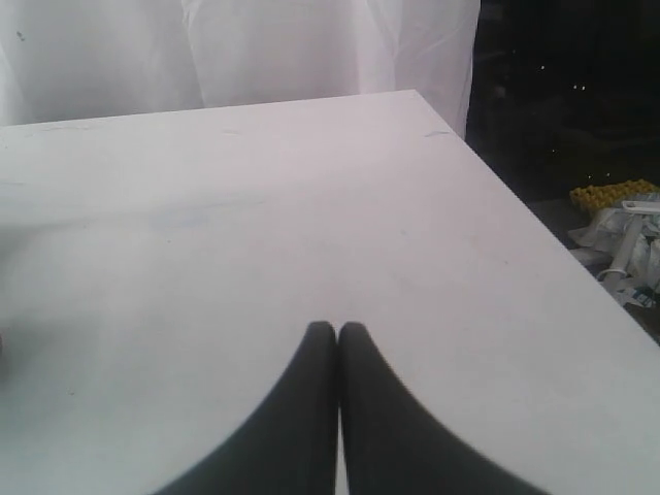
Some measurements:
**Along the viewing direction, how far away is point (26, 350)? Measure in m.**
0.354 meters

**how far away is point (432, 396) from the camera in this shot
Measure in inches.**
12.2 inches

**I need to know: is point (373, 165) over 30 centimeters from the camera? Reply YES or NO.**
YES

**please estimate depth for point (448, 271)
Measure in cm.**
40.6 centimeters

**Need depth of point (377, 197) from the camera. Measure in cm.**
50.4 centimeters

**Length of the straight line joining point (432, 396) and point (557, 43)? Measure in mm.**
1572 millimeters

